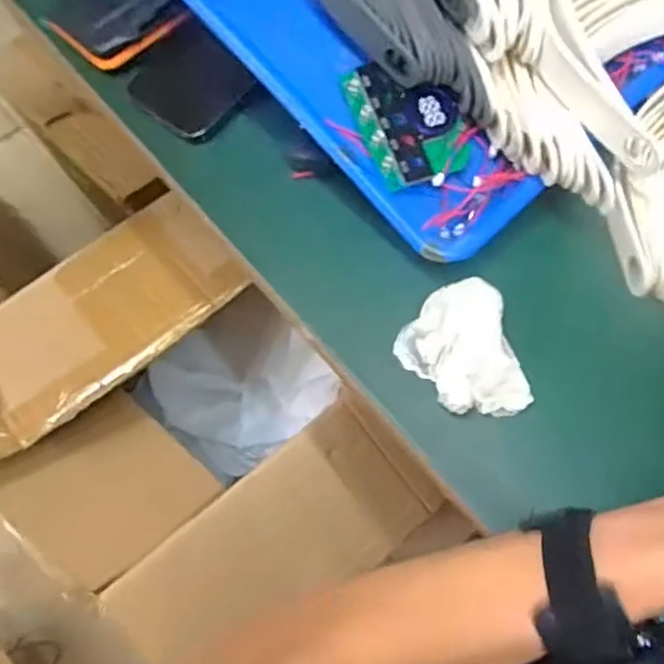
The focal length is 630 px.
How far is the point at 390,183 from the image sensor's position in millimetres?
404

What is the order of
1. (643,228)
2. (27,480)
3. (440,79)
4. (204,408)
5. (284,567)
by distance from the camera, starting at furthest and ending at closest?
(204,408)
(27,480)
(284,567)
(440,79)
(643,228)

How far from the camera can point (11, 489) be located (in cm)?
75.4

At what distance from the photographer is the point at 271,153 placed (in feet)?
1.48

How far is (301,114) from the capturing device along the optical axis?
397 millimetres

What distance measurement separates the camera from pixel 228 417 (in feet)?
3.34

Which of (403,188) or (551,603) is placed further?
(403,188)

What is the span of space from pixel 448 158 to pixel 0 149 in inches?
51.02

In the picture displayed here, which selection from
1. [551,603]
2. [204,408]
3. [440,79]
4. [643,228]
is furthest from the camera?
[204,408]

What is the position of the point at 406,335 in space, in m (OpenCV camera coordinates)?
(0.048, 0.003, 0.380)

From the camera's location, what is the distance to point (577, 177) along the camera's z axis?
0.36 meters

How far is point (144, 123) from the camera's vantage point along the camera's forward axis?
472 millimetres

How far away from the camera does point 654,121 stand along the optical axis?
15.18 inches

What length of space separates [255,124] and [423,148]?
0.12 metres

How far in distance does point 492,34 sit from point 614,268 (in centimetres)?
15.8

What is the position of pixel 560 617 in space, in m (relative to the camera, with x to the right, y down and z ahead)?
(0.093, 0.117, 0.238)

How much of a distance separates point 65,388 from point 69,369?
0.03m

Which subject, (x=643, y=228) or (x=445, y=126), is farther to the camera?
(x=445, y=126)

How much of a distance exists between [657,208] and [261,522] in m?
0.51

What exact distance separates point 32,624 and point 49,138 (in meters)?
0.80

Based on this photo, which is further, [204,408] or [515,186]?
[204,408]

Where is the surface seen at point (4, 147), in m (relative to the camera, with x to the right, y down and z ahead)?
(-0.635, -0.365, 1.465)

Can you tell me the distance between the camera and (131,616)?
67.2 cm
